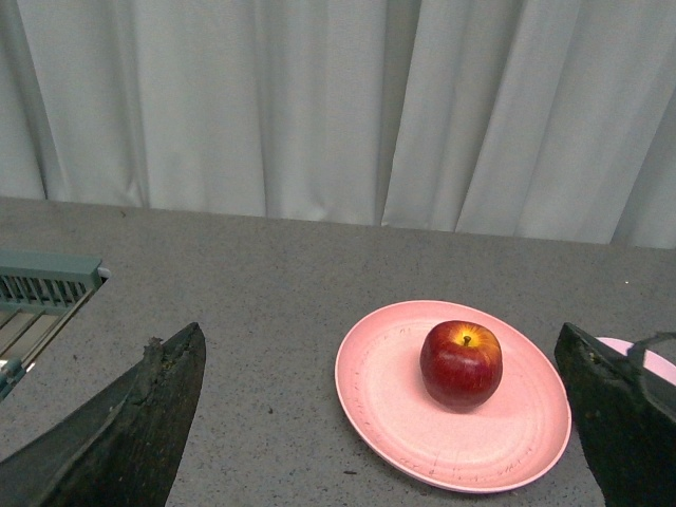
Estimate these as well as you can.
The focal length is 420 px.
Query: Looking at the apple, how wide is it?
Result: 7.3 centimeters.
Query: How far apart are the apple at column 461, row 354 and the plate at column 496, row 448 in real space, point to point?
Result: 9.3 centimeters.
